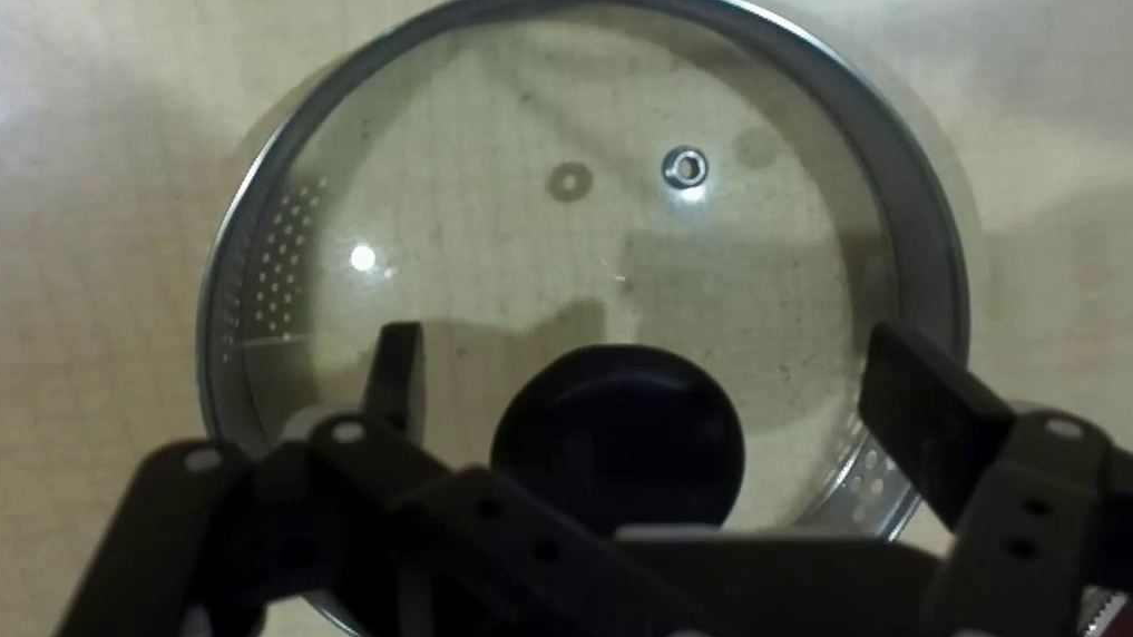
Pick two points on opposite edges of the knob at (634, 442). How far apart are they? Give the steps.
Actual size ≈ 5.0 cm
Opposite edges: (531, 380), (735, 502)
Size in the image = √((735 − 531)² + (502 − 380)²) = 238 px
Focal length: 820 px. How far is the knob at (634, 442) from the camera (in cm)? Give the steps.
Distance from the camera = focal length × actual size / size in the image = 820 × 5.0 / 238 = 17.2 cm
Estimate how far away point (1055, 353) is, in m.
0.258
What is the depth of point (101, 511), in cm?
26.1
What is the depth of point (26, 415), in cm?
25.0
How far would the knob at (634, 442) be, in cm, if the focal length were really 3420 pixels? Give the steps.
Distance from the camera = focal length × actual size / size in the image = 3420 × 5.0 / 238 = 71.8 cm
